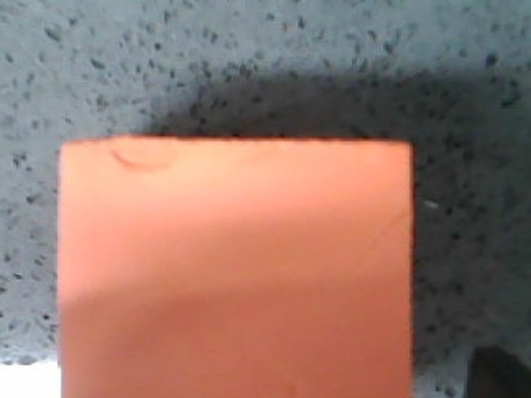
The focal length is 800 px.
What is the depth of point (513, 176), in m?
0.183
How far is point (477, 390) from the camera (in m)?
0.109
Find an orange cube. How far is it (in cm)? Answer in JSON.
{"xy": [234, 272], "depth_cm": 11.9}
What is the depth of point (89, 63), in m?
0.183
